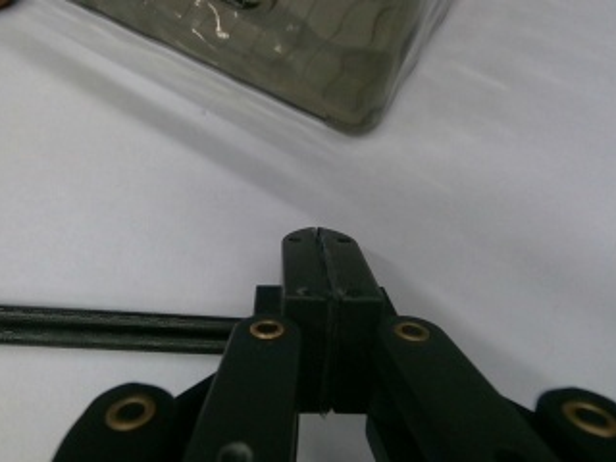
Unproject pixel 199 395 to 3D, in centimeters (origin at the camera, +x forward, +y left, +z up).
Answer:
(6.3, 1.7, -2.5)

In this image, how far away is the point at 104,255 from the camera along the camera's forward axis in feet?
0.354

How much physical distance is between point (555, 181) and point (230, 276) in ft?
0.338

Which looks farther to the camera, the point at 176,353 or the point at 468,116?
the point at 468,116

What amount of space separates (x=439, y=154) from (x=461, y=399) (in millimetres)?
93

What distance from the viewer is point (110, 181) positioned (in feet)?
0.383

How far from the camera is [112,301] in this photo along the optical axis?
104 mm

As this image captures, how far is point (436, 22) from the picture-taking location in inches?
6.09

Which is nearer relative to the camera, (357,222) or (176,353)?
(176,353)

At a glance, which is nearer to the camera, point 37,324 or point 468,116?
point 37,324

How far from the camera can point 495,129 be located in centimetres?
14.2

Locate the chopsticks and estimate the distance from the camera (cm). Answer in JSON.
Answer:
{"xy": [58, 324], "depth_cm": 10.0}

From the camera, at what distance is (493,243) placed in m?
0.124

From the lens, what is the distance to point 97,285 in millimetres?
105

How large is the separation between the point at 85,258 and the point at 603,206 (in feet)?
0.492

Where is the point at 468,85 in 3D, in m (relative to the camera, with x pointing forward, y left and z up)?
(0.148, -0.055, 0.050)

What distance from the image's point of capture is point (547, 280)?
121 millimetres

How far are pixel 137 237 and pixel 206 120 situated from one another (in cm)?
4.3
